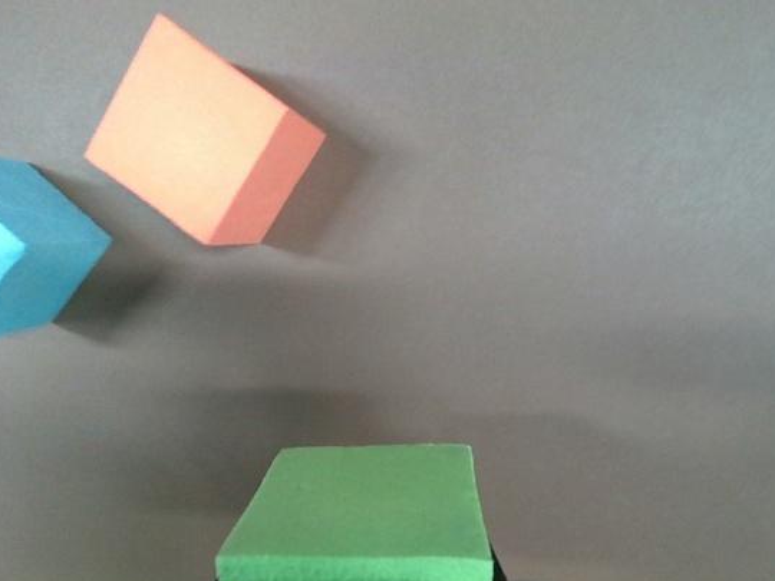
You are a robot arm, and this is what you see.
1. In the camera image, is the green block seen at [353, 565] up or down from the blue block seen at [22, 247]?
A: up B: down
B: down
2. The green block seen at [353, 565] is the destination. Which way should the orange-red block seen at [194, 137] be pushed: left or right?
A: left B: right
B: right
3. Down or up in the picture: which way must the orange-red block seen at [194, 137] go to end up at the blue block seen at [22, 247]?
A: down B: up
A: down
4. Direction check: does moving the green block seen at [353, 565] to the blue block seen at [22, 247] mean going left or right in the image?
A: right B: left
B: left
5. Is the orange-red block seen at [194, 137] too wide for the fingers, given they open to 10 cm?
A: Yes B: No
B: No
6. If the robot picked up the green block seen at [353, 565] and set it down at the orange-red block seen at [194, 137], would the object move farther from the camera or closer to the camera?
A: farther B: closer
A: farther
